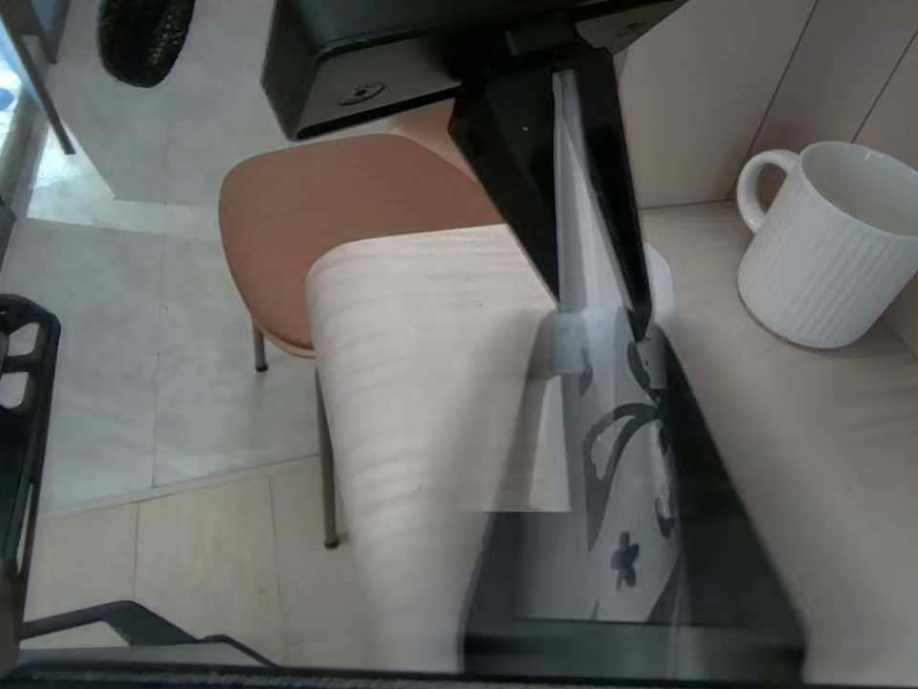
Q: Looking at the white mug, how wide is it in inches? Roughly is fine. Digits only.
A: 5
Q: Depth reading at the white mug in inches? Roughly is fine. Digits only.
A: 12
